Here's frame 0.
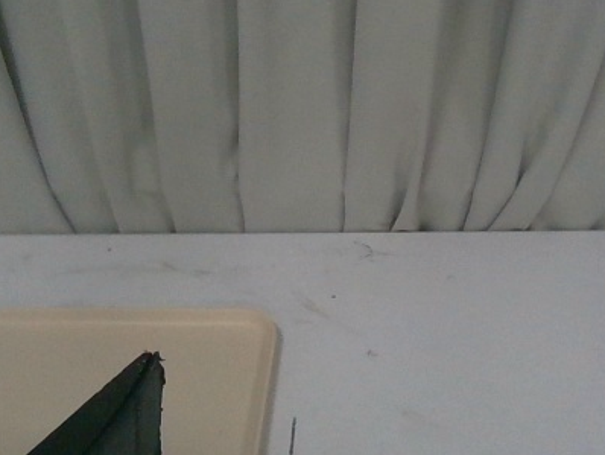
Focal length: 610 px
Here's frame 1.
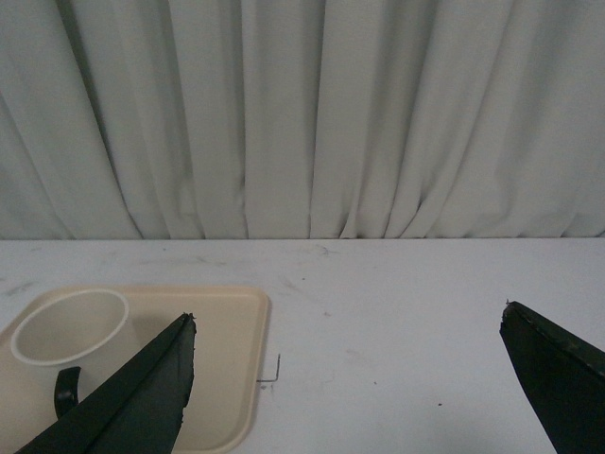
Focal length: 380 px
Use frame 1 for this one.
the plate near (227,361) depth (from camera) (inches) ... 16
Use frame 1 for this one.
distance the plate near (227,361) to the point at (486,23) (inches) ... 19
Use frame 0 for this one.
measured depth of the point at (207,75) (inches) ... 20
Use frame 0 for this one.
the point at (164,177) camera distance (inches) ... 23
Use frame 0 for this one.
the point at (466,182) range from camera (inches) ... 23
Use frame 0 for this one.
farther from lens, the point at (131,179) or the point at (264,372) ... point at (131,179)
